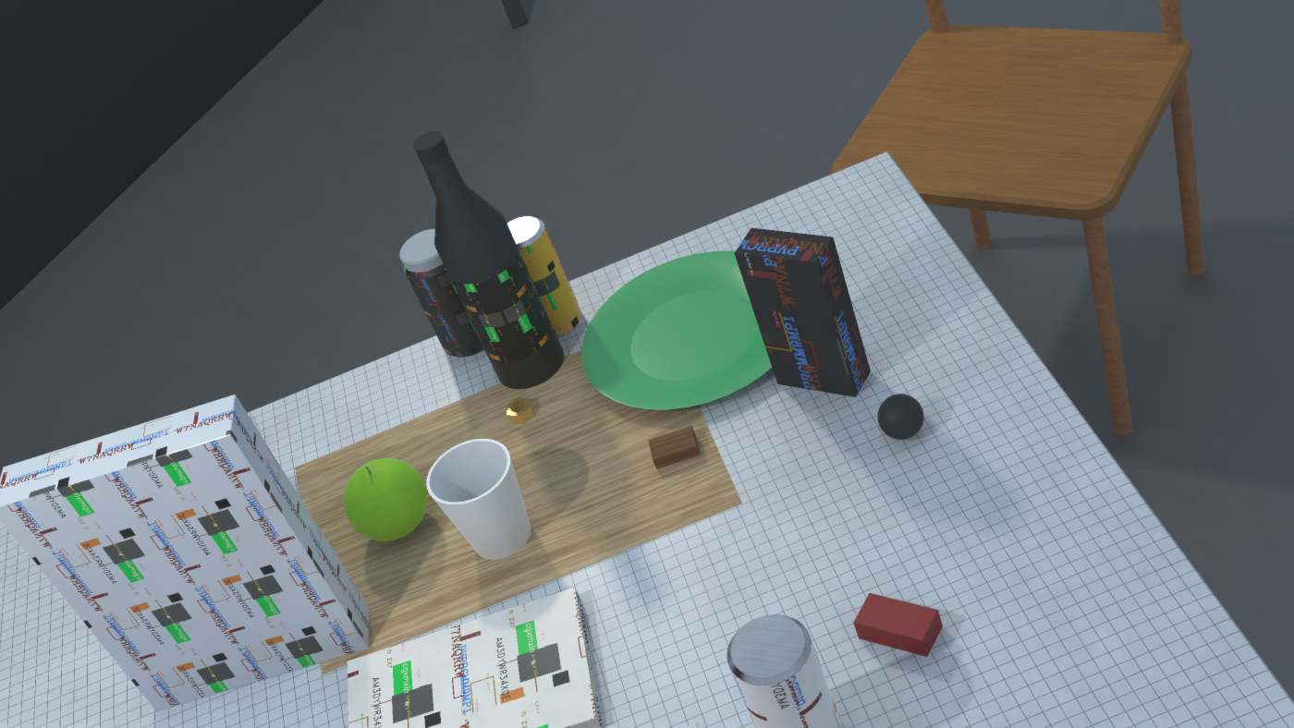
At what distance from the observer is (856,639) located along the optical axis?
1401mm

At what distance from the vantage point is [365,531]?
1620 millimetres

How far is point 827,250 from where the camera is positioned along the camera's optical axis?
1517 millimetres

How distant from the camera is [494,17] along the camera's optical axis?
4.174 m

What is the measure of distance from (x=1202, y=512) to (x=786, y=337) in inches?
43.13

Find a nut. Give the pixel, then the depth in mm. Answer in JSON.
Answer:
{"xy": [519, 410], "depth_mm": 1743}

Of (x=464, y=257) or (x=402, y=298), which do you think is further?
(x=402, y=298)

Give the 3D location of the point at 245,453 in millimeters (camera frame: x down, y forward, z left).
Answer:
(75, 1392, 336)

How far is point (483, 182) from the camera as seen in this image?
3631 mm

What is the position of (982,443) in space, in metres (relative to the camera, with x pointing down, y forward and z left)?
(0.073, 1.522, -0.306)

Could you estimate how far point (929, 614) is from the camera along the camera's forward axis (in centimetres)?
136.9

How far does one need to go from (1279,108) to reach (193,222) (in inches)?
92.98

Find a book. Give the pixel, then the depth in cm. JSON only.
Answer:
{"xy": [484, 673], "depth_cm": 146.8}

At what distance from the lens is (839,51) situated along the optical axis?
141.78 inches

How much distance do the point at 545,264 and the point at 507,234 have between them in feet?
0.301

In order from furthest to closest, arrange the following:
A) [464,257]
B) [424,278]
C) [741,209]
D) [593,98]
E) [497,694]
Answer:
[593,98] > [741,209] > [424,278] > [464,257] > [497,694]

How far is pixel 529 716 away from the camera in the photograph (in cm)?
141.8

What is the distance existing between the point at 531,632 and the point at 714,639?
0.548 ft

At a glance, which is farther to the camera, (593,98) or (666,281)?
(593,98)
